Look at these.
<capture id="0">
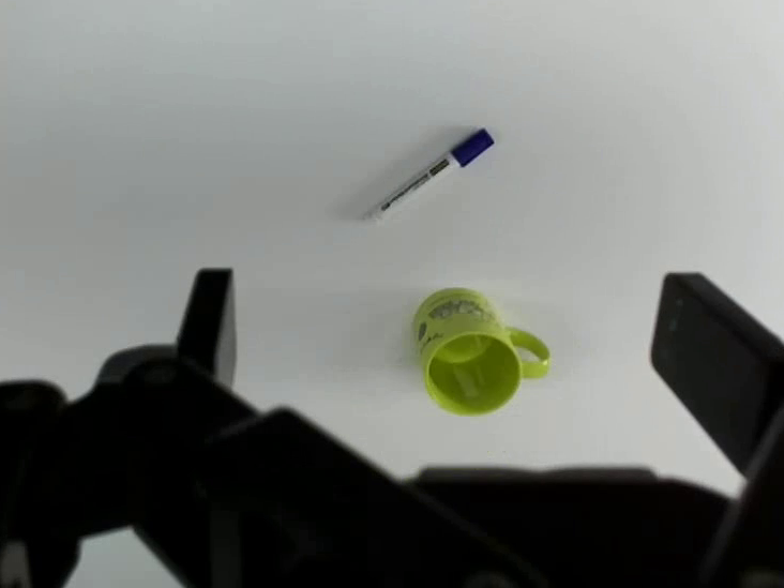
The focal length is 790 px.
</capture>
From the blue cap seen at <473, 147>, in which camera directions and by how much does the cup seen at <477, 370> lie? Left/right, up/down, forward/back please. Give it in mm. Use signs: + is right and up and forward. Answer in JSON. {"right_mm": 8, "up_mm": -207, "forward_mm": 21}
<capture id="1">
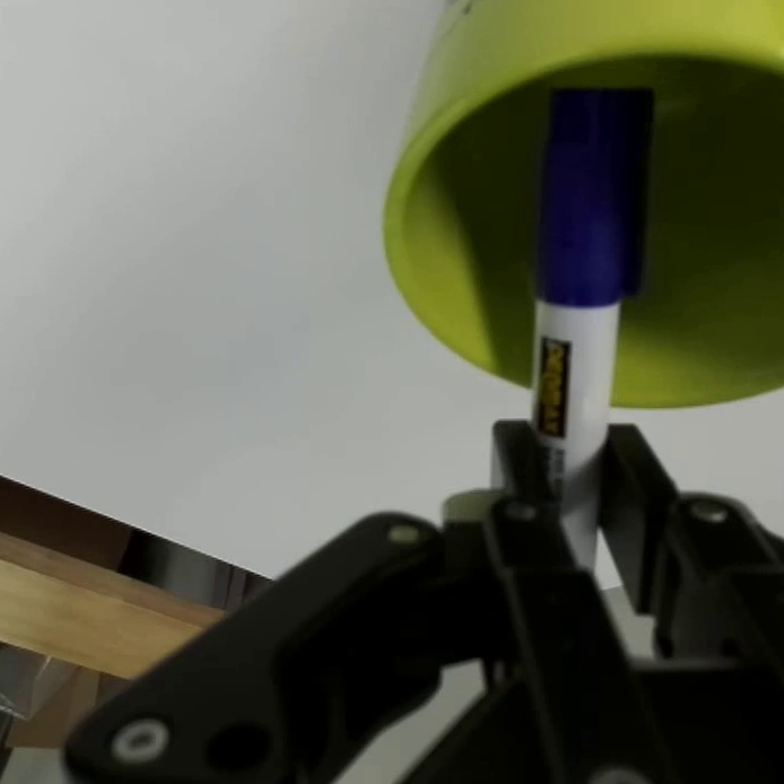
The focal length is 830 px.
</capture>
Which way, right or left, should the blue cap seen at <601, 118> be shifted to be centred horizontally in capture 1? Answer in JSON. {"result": "left"}
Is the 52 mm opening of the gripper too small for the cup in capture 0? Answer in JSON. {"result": true}
